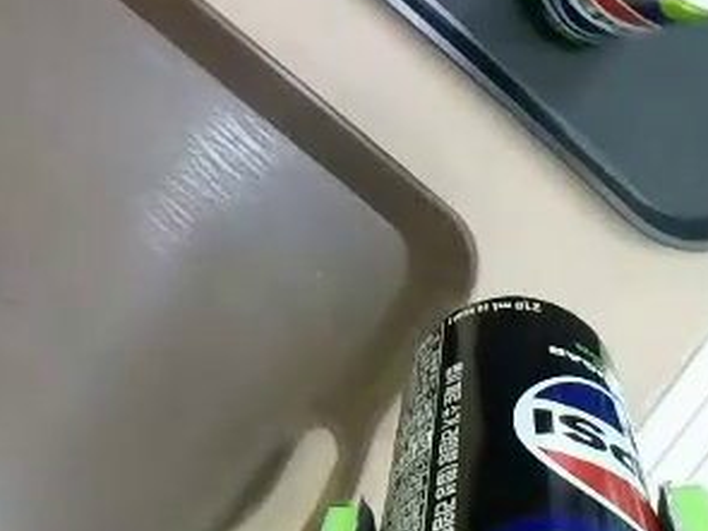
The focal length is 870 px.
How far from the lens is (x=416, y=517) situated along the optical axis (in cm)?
14.0

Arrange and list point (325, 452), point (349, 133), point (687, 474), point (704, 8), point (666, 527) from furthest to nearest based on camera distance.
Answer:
point (687, 474)
point (325, 452)
point (349, 133)
point (704, 8)
point (666, 527)

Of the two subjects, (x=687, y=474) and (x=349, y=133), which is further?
(x=687, y=474)

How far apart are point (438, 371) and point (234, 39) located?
7.28 inches

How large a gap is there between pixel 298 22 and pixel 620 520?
0.26 m

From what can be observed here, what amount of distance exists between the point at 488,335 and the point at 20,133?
8.93 inches

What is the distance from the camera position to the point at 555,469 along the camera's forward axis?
13.8 cm

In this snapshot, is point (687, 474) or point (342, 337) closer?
point (342, 337)

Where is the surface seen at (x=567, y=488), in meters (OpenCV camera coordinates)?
(0.034, 0.036, 0.132)

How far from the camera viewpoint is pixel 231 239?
1.135 feet

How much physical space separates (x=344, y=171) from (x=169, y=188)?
0.07 metres

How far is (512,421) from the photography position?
0.499 ft

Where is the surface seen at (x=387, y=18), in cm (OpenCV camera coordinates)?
(1.2, -10.0, 34.4)

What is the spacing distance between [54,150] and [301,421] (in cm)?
15.0

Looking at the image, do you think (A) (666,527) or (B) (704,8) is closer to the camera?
(A) (666,527)

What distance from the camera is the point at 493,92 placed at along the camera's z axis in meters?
0.35

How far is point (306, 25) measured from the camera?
341mm

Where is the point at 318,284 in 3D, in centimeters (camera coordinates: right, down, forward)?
(-1.5, 0.8, 35.4)

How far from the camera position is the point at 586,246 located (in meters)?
0.37

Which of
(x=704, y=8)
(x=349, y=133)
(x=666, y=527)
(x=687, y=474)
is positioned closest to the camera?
(x=666, y=527)

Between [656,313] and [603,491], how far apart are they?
266 millimetres

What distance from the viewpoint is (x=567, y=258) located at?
0.37m

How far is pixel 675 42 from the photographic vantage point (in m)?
0.36
